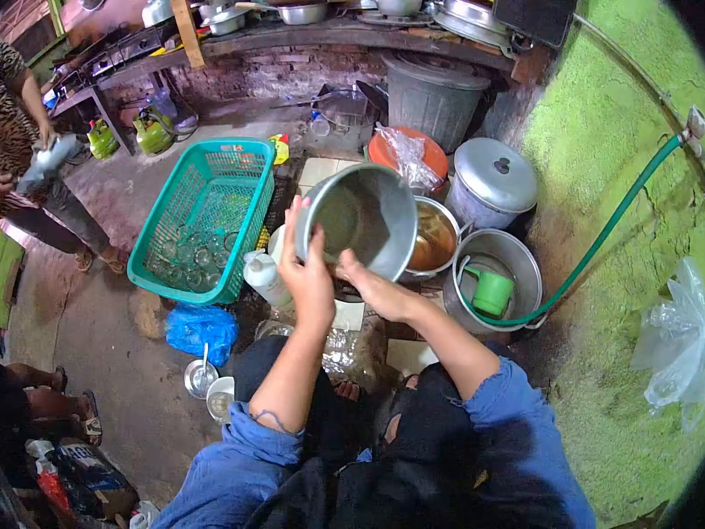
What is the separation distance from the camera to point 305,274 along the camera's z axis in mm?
319

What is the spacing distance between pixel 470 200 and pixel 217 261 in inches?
33.36

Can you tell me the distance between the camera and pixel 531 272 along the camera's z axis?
0.807m

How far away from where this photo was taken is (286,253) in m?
0.331

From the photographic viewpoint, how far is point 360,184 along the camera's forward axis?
0.454 metres

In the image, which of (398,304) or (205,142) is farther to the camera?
(205,142)

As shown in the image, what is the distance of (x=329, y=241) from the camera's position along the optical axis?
0.491m

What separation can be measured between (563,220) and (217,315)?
3.813 feet

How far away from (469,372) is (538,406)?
0.390 ft

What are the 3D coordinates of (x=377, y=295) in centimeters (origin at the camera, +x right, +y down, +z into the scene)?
(3.0, 3.8, 33.3)

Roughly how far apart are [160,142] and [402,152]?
1.299 metres

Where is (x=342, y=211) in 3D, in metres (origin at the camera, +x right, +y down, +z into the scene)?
(-0.018, -0.094, 0.474)

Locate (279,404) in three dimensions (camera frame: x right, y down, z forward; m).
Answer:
(-0.089, 0.176, 0.300)

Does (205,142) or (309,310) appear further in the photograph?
(205,142)

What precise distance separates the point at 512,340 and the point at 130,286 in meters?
1.552

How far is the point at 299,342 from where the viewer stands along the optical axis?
1.050 ft

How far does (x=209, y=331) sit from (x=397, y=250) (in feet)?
2.215

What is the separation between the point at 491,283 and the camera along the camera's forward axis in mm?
841

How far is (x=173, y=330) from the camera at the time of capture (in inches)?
29.58

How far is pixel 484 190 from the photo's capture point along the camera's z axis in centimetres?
75.0

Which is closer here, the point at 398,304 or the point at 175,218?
the point at 398,304
